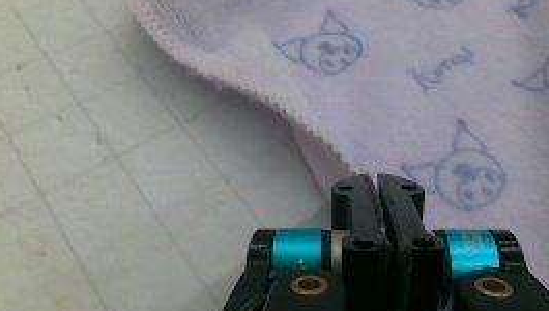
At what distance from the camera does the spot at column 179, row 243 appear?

The z-distance from the camera to the spot at column 179, row 243 is 4.5in.

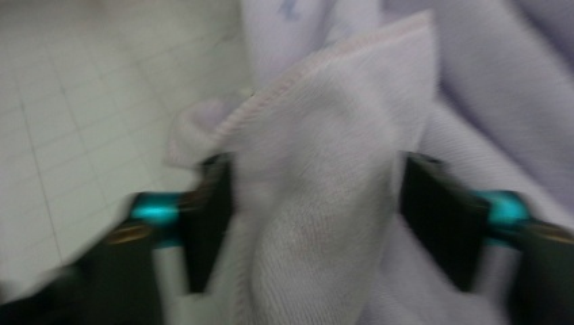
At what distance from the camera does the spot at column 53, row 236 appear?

The z-distance from the camera to the spot at column 53, row 236 is 5.3in.

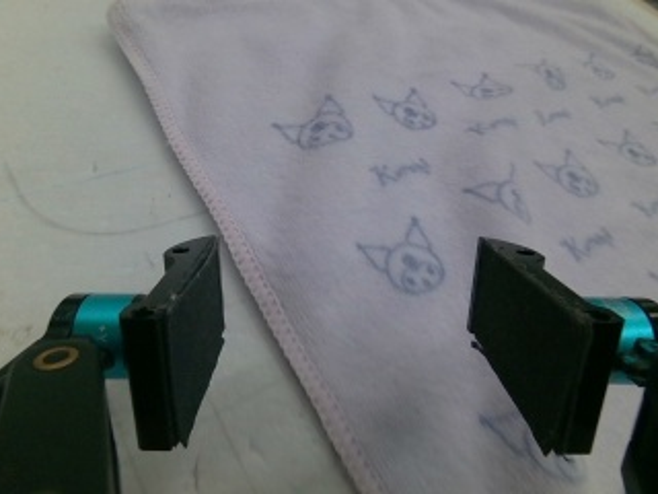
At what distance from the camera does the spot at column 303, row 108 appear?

The z-distance from the camera to the spot at column 303, row 108 is 7.1in.

